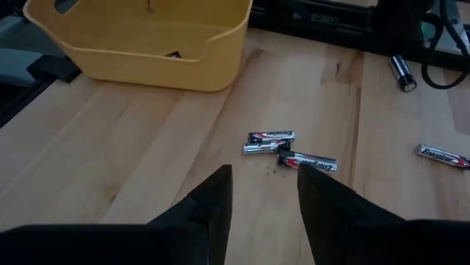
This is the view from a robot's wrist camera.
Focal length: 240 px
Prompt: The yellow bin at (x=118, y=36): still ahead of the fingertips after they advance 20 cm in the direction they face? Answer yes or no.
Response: yes

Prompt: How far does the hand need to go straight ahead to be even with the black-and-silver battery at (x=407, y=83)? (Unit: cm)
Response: Looks like 17.0 cm.

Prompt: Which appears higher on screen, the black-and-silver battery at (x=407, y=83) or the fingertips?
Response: The black-and-silver battery at (x=407, y=83) is higher in the camera image.

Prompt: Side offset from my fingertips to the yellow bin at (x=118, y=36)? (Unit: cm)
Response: About 16.8 cm to the left.

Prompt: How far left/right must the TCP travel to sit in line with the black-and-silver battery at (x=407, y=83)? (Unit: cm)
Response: 17.7 cm to the right to line up with the black-and-silver battery at (x=407, y=83).

